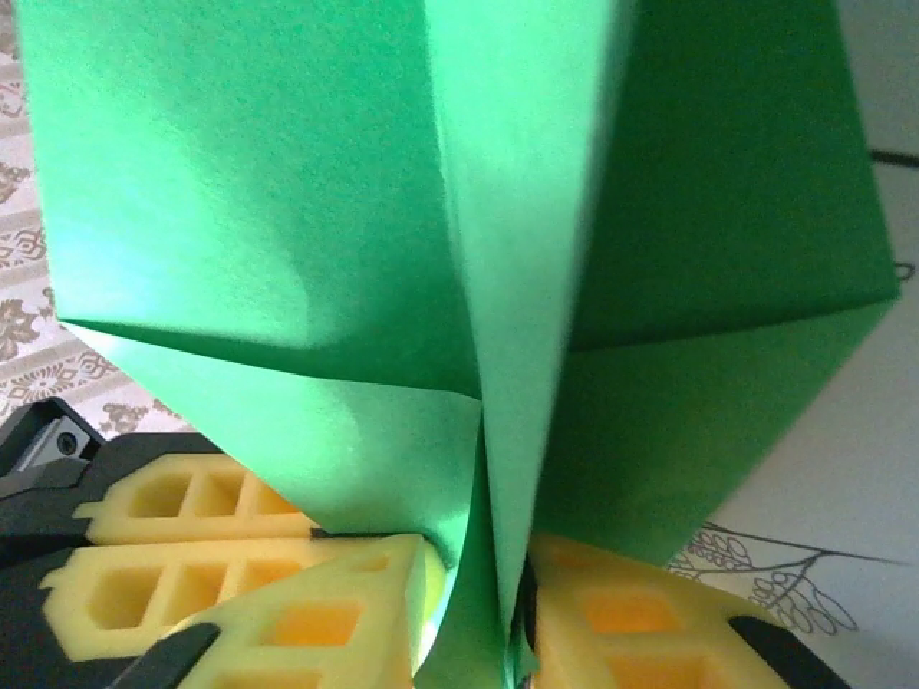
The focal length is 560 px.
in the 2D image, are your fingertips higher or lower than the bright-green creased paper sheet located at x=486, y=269 The fingertips are lower in the 2D image.
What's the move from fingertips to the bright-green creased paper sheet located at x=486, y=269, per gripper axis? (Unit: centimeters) 0.1 centimeters to the right, 5.5 centimeters up and 1.6 centimeters back, gripper frame.
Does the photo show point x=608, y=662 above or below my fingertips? In the photo, point x=608, y=662 is below the fingertips.
